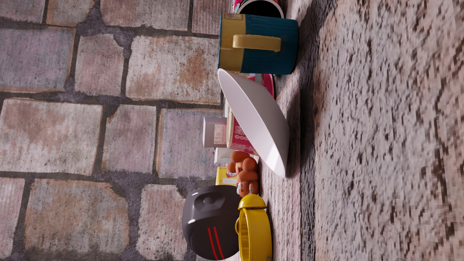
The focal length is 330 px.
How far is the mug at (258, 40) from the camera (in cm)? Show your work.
Edges: (219, 43), (298, 43)
True size ≈ 11.0 cm
Apparent size = 298 - 219 = 79 px
Distance = focal length · true size / apparent size = 330 · 11.0 / 79 = 45.9 cm
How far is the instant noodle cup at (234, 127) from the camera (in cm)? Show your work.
Edges: (256, 74), (235, 149)
True size ≈ 15.6 cm
Apparent size = √((256 - 235)² + (149 - 74)²) = 78 px
Distance = focal length · true size / apparent size = 330 · 15.6 / 78 = 66.0 cm
